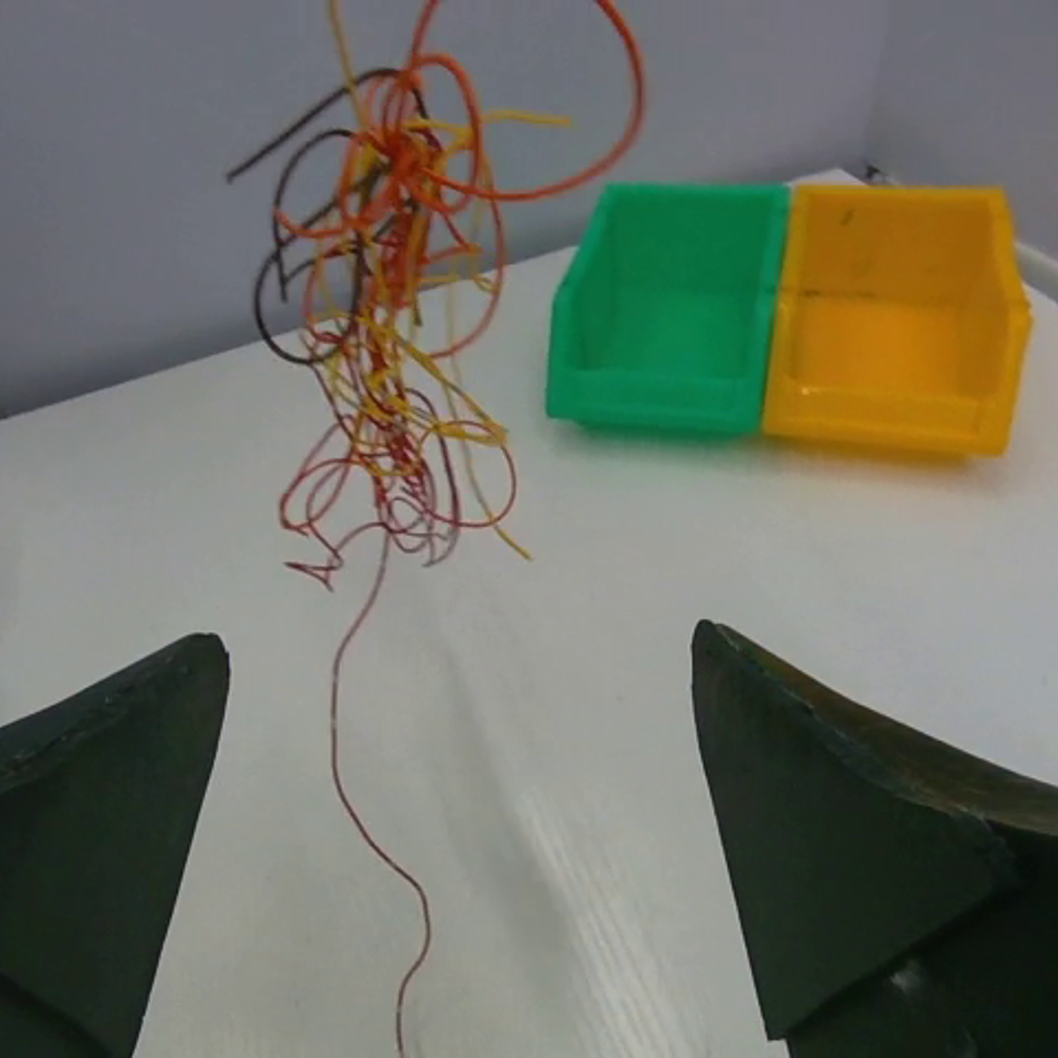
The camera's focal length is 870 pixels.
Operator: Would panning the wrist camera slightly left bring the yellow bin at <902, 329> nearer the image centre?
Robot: no
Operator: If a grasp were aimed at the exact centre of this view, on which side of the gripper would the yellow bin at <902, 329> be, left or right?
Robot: right
